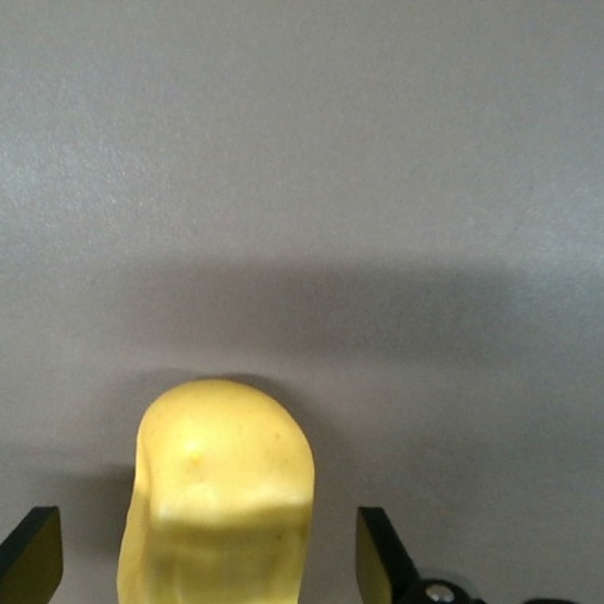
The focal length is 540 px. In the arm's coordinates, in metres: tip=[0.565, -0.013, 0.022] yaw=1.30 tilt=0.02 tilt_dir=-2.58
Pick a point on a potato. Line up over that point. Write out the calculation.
Potato: pixel (216, 525)
Where the gripper would land: (209, 546)
Error right in the image ~ 0.005 m
Error up in the image ~ 0.017 m
Image right, in the arm's axes = (cos(yaw), sin(yaw)) = (cos(1.30), sin(1.30)) = (0.267, 0.964)
Image up, in the arm's axes = (-sin(yaw), cos(yaw)) = (-0.964, 0.267)
Move = error right * image right + error up * image up = 0.005 * (0.267, 0.964) + 0.017 * (-0.964, 0.267) = (-0.015, 0.009) m
Target = tip + move = (0.565, -0.013) + (-0.015, 0.009) = (0.550, -0.004) m
Length of the move = sqrt((-0.015)**2 + 0.009**2) = 0.017 m
Lined up to begin with (within 0.02 m)? 0.017 < 0.02, so yes
